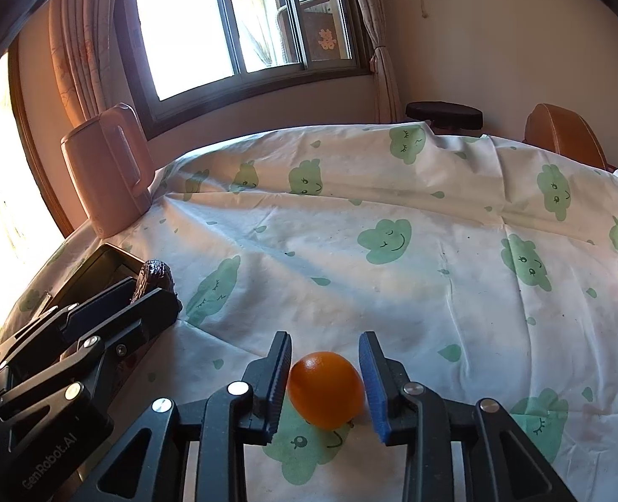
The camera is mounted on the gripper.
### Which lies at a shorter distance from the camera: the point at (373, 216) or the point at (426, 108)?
The point at (373, 216)

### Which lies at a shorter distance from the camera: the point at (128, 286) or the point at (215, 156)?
The point at (128, 286)

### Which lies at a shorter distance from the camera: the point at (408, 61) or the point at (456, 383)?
The point at (456, 383)

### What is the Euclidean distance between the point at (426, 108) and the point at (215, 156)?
1740 millimeters

